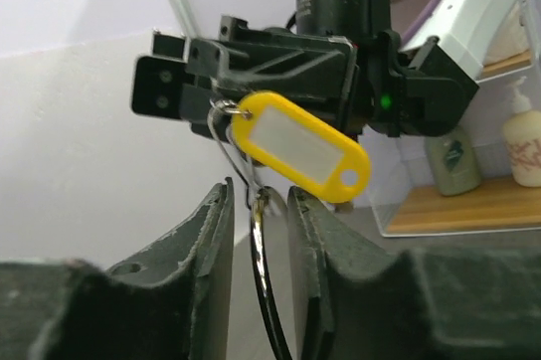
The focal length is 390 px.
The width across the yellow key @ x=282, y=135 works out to 24 mm.
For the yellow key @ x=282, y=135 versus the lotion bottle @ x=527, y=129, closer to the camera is the yellow key.
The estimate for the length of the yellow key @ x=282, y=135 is 51 mm.
